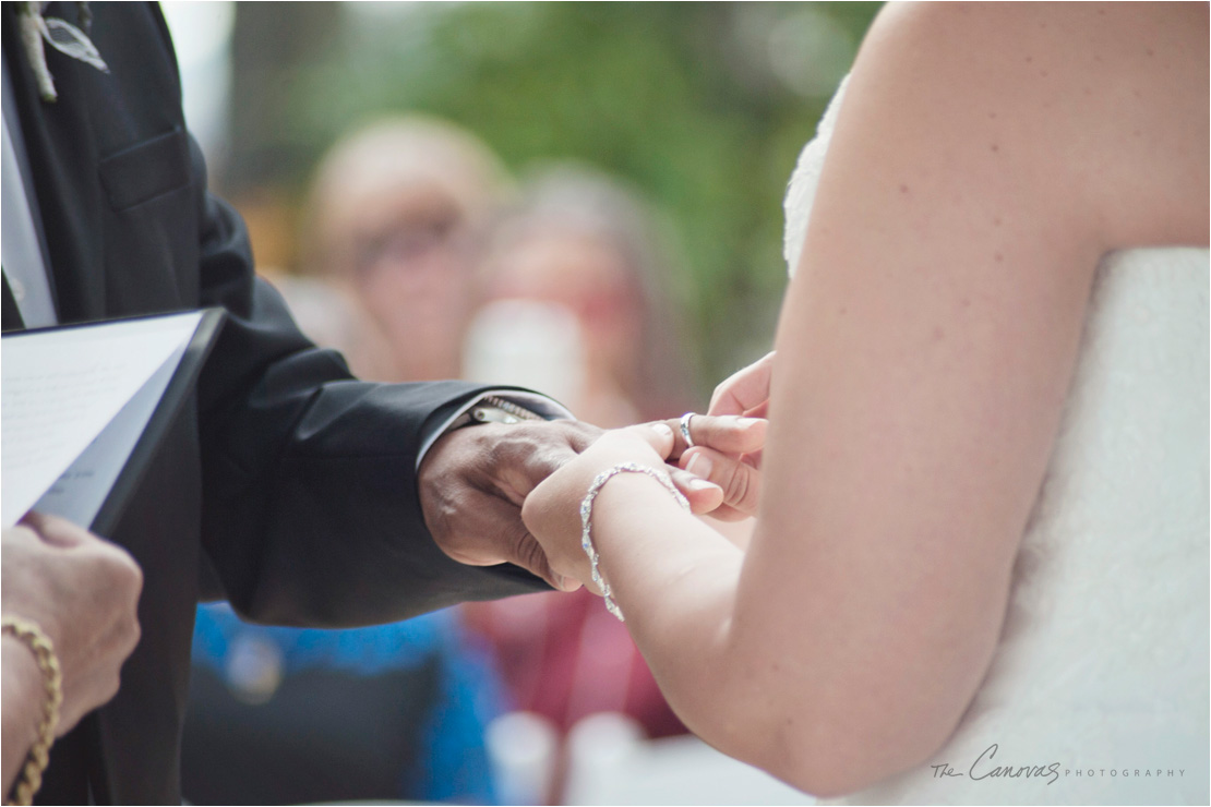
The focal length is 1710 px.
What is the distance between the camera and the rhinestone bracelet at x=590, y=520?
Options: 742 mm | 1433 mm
742 mm
